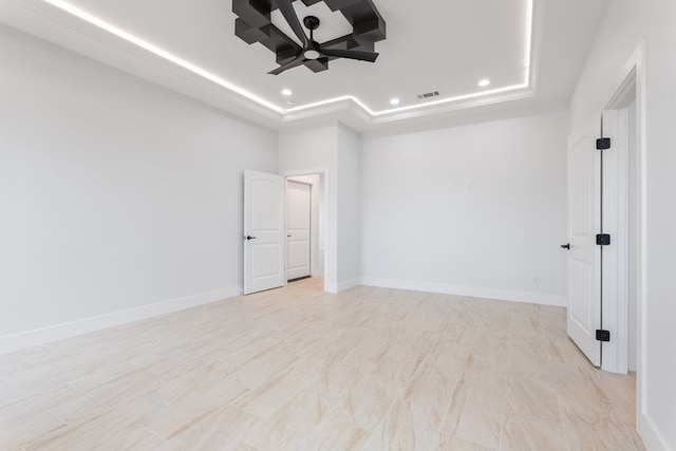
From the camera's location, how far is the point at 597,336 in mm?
2391

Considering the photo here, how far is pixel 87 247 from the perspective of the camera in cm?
317

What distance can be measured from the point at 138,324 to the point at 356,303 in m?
2.71

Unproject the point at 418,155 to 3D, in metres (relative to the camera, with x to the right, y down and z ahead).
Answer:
(1.41, -1.22, 5.27)

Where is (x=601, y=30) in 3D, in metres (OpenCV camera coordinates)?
(2.15, -1.59, 2.47)

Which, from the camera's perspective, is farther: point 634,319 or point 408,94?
point 408,94

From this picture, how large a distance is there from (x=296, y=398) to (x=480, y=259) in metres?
3.80

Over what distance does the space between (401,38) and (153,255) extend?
12.4ft

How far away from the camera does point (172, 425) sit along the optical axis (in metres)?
1.72

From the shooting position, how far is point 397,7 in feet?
8.61

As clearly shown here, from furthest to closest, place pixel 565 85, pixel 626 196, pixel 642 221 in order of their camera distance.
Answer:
pixel 565 85 → pixel 626 196 → pixel 642 221

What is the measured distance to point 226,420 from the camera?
1.76 metres

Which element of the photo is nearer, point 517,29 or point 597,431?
point 597,431

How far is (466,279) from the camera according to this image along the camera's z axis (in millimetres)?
4855

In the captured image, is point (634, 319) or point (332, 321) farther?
point (332, 321)

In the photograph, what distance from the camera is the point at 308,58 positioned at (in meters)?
2.87

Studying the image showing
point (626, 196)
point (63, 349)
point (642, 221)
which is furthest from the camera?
point (63, 349)

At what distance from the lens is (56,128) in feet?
9.73

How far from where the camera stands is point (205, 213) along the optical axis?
439cm

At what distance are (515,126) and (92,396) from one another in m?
5.66

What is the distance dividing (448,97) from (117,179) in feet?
14.8

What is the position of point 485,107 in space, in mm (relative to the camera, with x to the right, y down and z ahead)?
(2196, -1763, 4504)

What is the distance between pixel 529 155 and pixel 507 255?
150 cm
